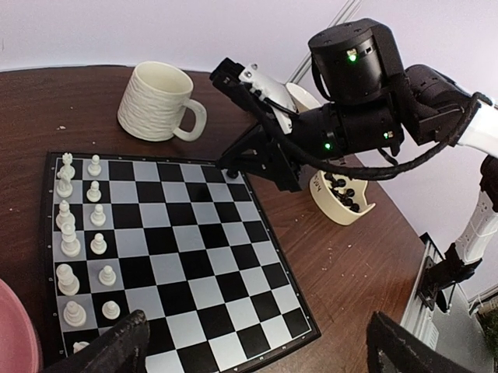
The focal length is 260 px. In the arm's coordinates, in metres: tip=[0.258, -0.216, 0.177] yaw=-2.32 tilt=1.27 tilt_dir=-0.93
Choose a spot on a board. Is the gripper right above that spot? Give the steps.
Board: pixel (194, 254)
Spot straight below the gripper: (172, 365)
Offset right in the picture ≈ 0.006 m
Offset up in the picture ≈ 0.119 m
Picture right, in the arm's axes = (cos(yaw), sin(yaw)) = (cos(-2.32), sin(-2.32)) = (-0.681, -0.732)
Picture up, in the arm's axes = (-sin(yaw), cos(yaw)) = (0.732, -0.681)
Move = offset right · picture right + offset up · picture up = 0.006 · (-0.681, -0.732) + 0.119 · (0.732, -0.681) = (0.083, -0.085) m
New position = tip + move = (0.258, -0.216) + (0.083, -0.085) = (0.341, -0.301) m
Distance to move = √(0.083² + (-0.085)²) = 0.119 m
Lined up (within 0.02 m)? 0.119 ≥ 0.02, so no
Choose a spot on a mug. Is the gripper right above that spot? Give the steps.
Mug: pixel (156, 100)
Spot straight below the gripper: (172, 365)
Offset right in the picture ≈ -0.103 m
Offset up in the picture ≈ 0.275 m
Picture right, in the arm's axes = (cos(yaw), sin(yaw)) = (cos(-2.32), sin(-2.32)) = (-0.681, -0.732)
Picture up, in the arm's axes = (-sin(yaw), cos(yaw)) = (0.732, -0.681)
Move = offset right · picture right + offset up · picture up = -0.103 · (-0.681, -0.732) + 0.275 · (0.732, -0.681) = (0.271, -0.112) m
New position = tip + move = (0.258, -0.216) + (0.271, -0.112) = (0.529, -0.328) m
Distance to move = √(0.271² + (-0.112)²) = 0.293 m
Lined up (within 0.02 m)? 0.293 ≥ 0.02, so no
